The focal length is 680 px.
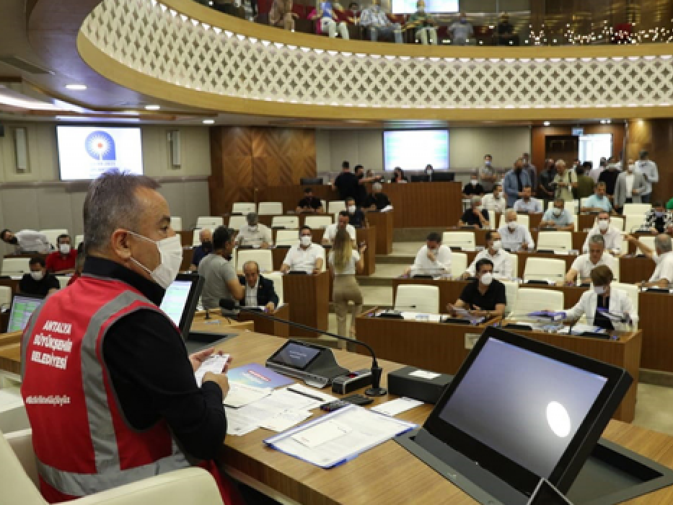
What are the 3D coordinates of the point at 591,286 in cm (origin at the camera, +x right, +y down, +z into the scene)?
(251, 33, 657)

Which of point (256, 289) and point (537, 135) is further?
point (537, 135)

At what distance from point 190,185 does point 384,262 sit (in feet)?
20.1

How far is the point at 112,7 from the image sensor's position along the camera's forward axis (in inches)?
289

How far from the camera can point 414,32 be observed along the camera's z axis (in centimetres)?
1294

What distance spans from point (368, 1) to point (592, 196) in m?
5.95

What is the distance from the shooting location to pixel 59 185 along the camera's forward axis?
1371 cm

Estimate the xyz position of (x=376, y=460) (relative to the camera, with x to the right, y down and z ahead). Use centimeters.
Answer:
(11, 55, 181)

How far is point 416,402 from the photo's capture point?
223 centimetres

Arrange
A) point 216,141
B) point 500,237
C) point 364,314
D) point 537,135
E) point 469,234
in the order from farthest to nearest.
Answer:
point 537,135 > point 216,141 > point 469,234 > point 500,237 > point 364,314

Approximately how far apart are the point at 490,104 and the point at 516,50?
1117 mm

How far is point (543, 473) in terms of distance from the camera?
59.5 inches

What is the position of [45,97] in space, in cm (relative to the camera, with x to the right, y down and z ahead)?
(-383, -204, 927)

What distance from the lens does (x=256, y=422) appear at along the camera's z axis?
6.89 feet

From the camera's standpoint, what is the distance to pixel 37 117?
12.4 meters

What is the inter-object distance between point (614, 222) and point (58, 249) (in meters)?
8.13

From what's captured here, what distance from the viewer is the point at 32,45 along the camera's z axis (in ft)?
18.2

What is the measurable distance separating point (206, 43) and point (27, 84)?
10.2 ft

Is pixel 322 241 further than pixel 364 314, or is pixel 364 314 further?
pixel 322 241

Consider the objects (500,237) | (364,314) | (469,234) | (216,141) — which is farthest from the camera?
(216,141)

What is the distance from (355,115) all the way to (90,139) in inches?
216

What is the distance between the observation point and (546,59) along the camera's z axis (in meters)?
13.0

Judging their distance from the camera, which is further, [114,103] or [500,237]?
[114,103]
